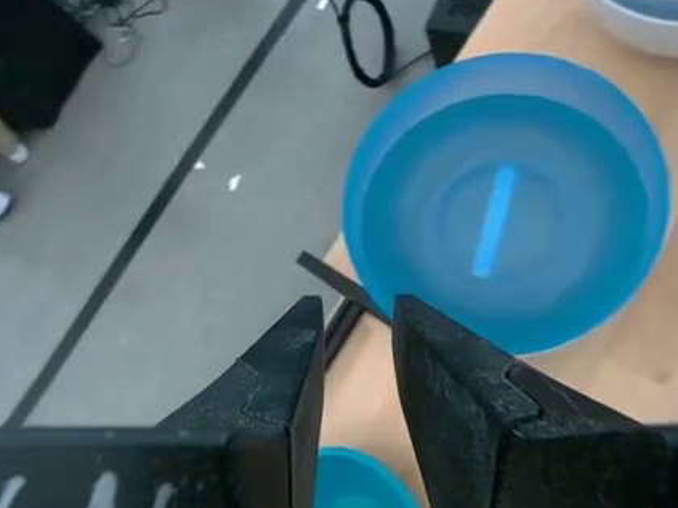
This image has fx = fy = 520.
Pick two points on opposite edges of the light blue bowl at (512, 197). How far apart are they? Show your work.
True span ≈ 17.2 cm
Edges: (358, 148), (660, 246)
Apparent span = √((660 − 358)² + (246 − 148)²) = 318 px
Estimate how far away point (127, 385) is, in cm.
164.4
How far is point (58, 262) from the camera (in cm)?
193.2
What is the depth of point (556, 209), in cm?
30.5
